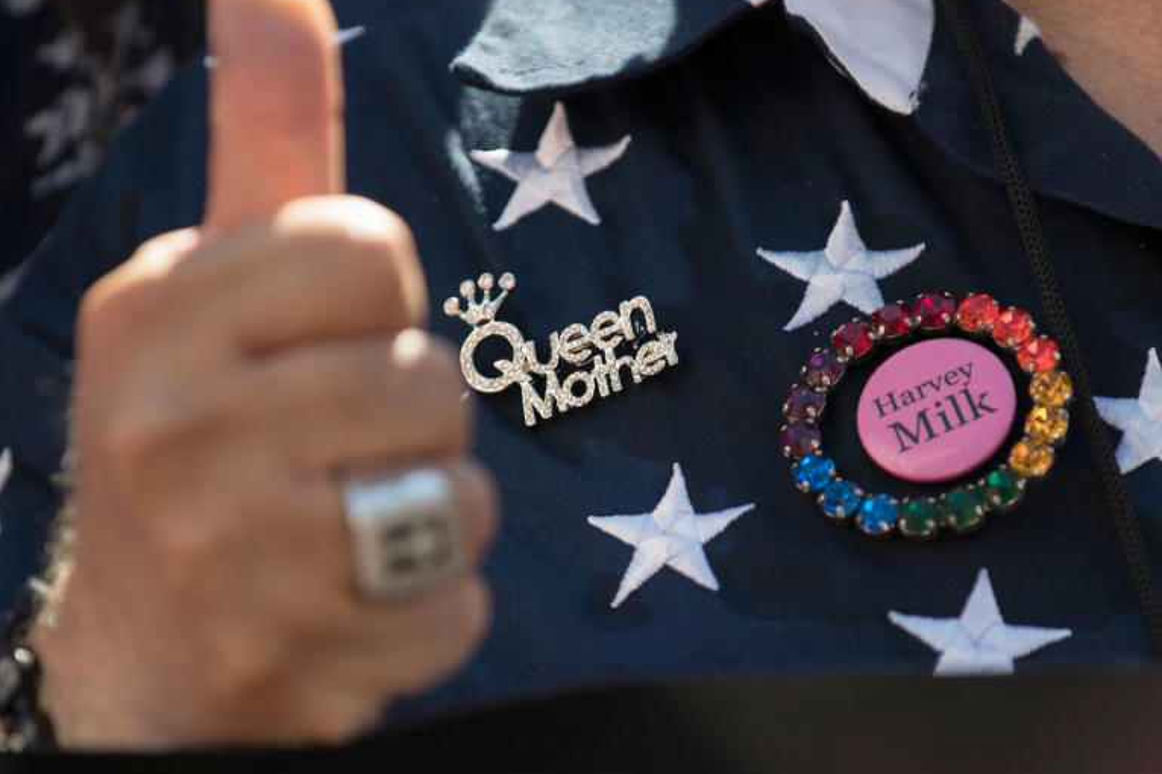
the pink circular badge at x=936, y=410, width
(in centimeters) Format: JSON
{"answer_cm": 3.0}
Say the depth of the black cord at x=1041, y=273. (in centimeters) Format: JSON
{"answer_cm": 57.4}
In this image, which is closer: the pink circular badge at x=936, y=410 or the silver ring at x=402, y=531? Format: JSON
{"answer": "silver ring"}
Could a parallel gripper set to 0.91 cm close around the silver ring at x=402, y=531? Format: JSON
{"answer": false}
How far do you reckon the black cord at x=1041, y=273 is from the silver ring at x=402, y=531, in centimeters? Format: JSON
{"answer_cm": 21.8}
